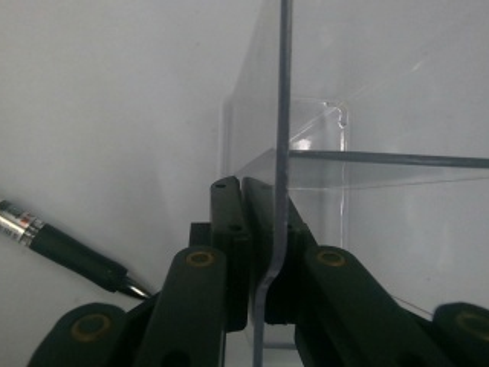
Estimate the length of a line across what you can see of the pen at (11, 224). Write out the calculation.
True size ≈ 1.1 cm
Endpoints: (6, 235), (20, 208)
Size in the image = √((20 − 6)² + (235 − 208)²) = 30 px
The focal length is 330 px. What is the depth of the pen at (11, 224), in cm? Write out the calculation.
Distance from the camera = focal length × true size / size in the image = 330 × 1.1 / 30 = 12.1 cm
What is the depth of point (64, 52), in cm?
14.4
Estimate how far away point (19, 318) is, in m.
0.133
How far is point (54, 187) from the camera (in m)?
0.140
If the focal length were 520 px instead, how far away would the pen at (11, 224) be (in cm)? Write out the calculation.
Distance from the camera = focal length × true size / size in the image = 520 × 1.1 / 30 = 19.1 cm
